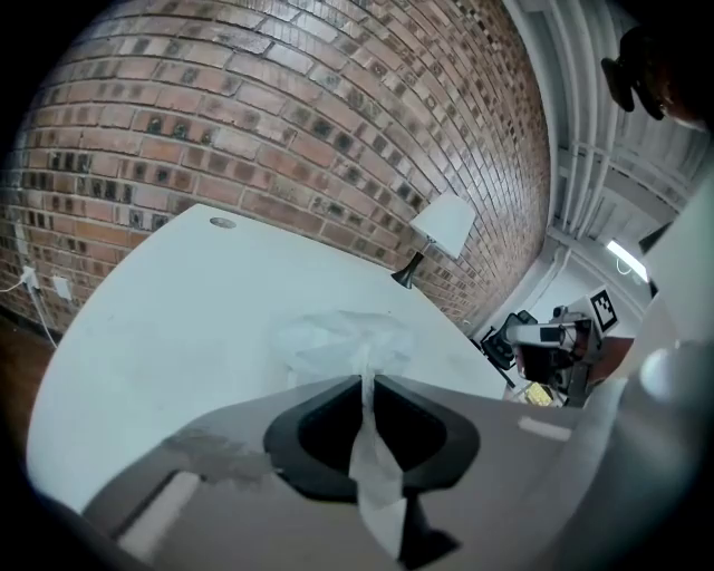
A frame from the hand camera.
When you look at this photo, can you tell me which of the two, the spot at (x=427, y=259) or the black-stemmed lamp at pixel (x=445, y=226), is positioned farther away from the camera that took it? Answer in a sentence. Between the spot at (x=427, y=259) and the black-stemmed lamp at pixel (x=445, y=226), the one lying at greater depth is the spot at (x=427, y=259).
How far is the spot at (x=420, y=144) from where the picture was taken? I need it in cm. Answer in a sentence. Seen from the camera, the spot at (x=420, y=144) lies at a depth of 43.7 centimeters.
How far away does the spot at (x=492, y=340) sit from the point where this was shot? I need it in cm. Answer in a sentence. From where the picture was taken, the spot at (x=492, y=340) is about 215.4 centimeters away.
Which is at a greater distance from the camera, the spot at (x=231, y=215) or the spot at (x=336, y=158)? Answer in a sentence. As for the spot at (x=231, y=215) and the spot at (x=336, y=158), the farther away is the spot at (x=336, y=158).
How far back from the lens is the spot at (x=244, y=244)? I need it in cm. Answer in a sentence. In camera coordinates, the spot at (x=244, y=244) has a depth of 27.0 centimeters.
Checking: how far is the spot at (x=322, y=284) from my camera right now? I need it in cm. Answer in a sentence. The range from the camera to the spot at (x=322, y=284) is 30.8 centimeters.
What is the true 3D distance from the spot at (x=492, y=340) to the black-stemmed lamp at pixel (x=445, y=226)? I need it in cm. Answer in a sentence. The estimated distance from the black-stemmed lamp at pixel (x=445, y=226) to the spot at (x=492, y=340) is 258.5 centimeters.
